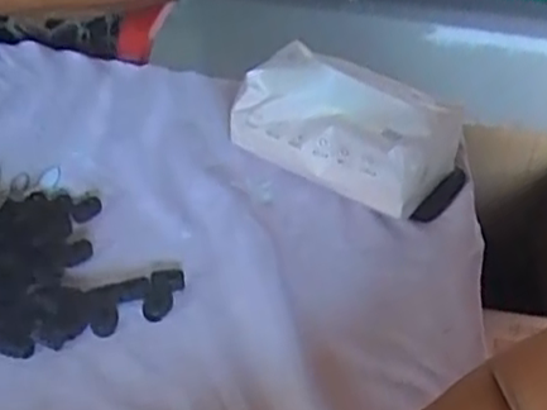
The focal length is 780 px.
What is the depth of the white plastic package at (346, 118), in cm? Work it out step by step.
Edge pixels: (243, 81), (450, 173)
True size ~ 17.8 cm
Apparent size = sqrt((450 - 243)**2 + (173 - 81)**2) = 227 px
Depth = focal length * true size / apparent size = 780 * 17.8 / 227 = 61.2 cm
